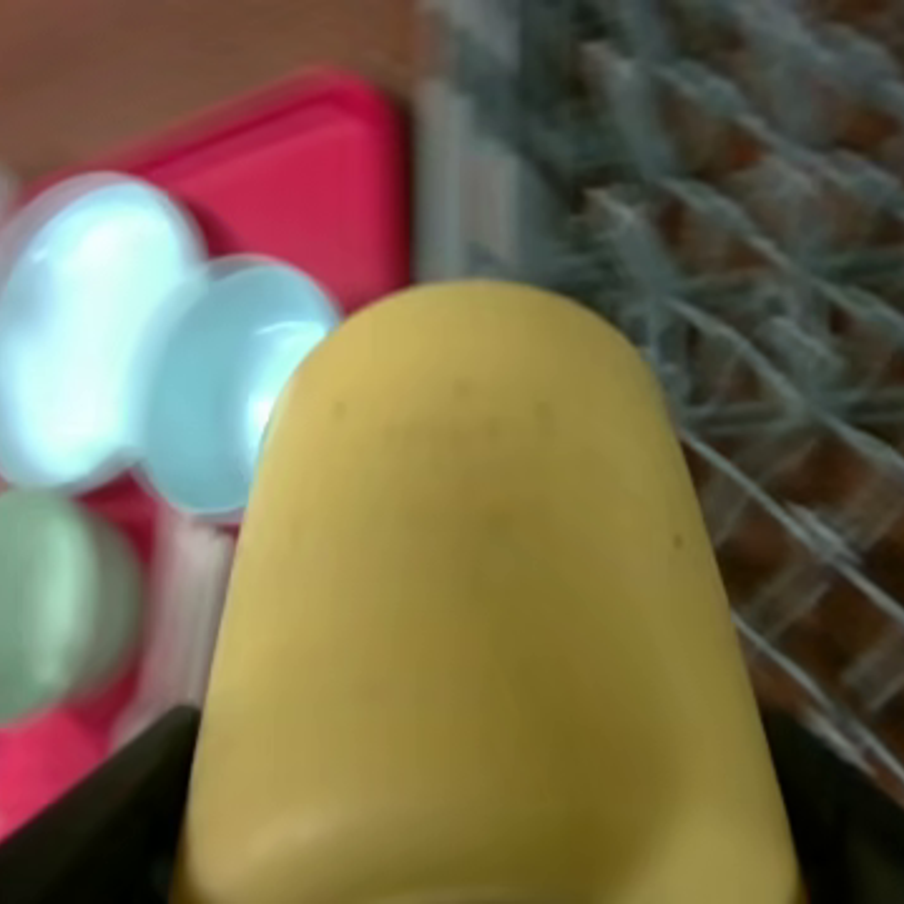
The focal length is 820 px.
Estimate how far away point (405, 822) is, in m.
0.061
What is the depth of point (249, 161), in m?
0.456
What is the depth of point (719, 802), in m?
0.068
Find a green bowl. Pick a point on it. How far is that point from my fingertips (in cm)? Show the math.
Where the fingertips would meet: at (480, 747), depth ≈ 9.5 cm
Green bowl: at (28, 629), depth ≈ 44.8 cm
Ahead = object depth − fingertip depth = 44.8 − 9.5 = 35.3 cm
Right of the fingertips ≈ -25.1 cm
Down from the fingertips ≈ 6.5 cm
Total distance = √(ahead² + right² + down²) = √(35.3² + (-25.1)² + 6.5²) = 43.8 cm
